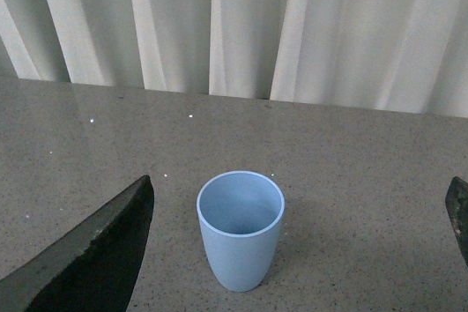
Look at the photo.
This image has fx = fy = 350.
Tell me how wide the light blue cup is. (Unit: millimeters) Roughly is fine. 68
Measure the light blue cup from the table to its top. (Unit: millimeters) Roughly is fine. 103
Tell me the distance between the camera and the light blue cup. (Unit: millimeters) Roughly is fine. 373
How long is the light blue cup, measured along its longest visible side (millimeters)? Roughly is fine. 117
